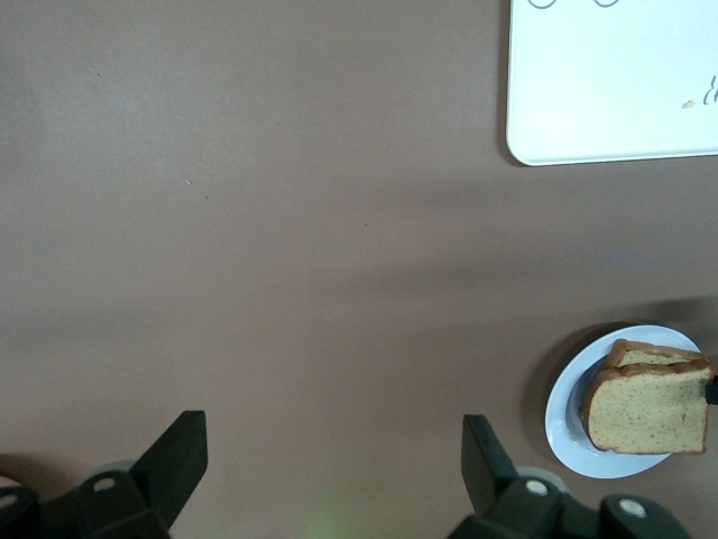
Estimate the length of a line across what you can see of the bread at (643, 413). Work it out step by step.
Actual size: about 13.4 cm
Endpoints: (639, 454), (652, 345)
Size in the image = sqrt((652 - 639)^2 + (454 - 345)^2) = 110 px
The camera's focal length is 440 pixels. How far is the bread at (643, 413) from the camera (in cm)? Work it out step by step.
Depth = focal length * actual size / size in the image = 440 * 13.4 / 110 = 53.6 cm
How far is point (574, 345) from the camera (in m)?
0.553
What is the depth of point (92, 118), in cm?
42.1
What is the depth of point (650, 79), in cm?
46.9
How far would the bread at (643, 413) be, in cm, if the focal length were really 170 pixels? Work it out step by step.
Depth = focal length * actual size / size in the image = 170 * 13.4 / 110 = 20.7 cm
